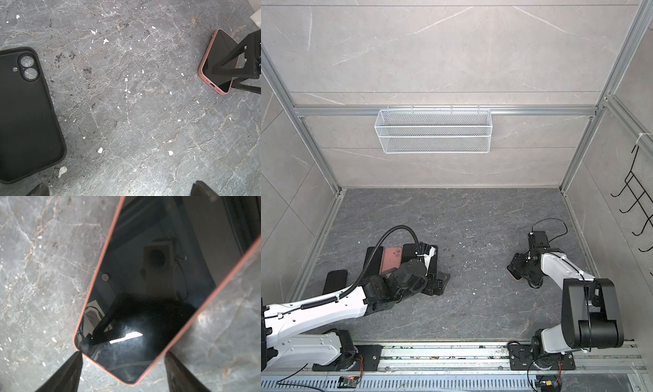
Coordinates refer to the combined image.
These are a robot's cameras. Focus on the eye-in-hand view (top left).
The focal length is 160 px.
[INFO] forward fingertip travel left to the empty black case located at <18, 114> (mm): 112
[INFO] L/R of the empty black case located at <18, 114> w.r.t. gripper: left
